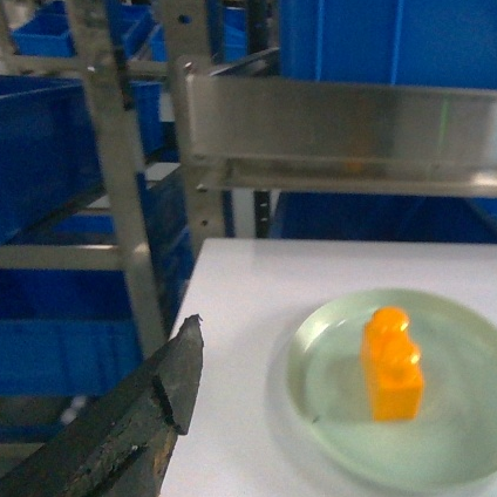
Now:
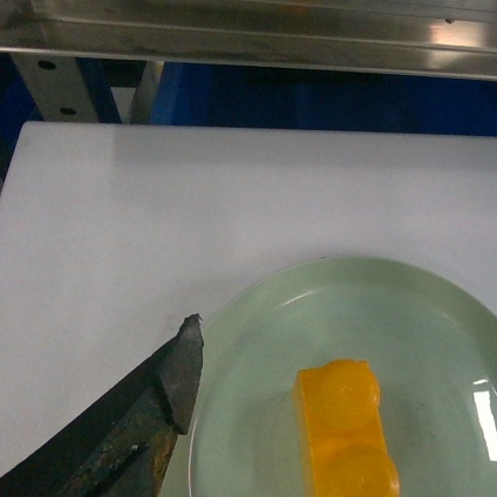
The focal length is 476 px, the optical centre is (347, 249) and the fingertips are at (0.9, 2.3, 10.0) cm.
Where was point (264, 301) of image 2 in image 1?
[344, 310]
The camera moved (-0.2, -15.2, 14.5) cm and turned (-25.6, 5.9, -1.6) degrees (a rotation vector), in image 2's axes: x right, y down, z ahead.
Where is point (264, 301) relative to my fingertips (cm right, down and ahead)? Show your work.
Match in image 1: (344, 310)
Lens distortion: small
Without the rotation = (344, 310) rotated by (25.6, -5.9, 1.6) degrees = (294, 90)
Parallax in y = 90 - 301 = -211 px
Pixels from centre = 90 - 249 = -159 px
Depth = (focal length * move down - pixels from centre * move ahead) / parallax = (476 * (-15.2) - (-159) * 14.5) / (-211) = (-7235.2 - (-2305.5)) / (-211) = -4929.7 / (-211) = 23.4 cm
Right of the camera = (x - centre x) * depth / focal length = (264 - 347) * 23.4 / 476 = -4.1 cm
Down from the camera = (y - centre y) * depth / focal length = (301 - 249) * 23.4 / 476 = 2.6 cm
From the fingertips = (right, down, depth) - fingertips = (-4.1, 2.6, 23.4) - (0.9, 2.3, 10.0) = (-5.0, 0.3, 13.4) cm
Is that point where the fingertips would close? no
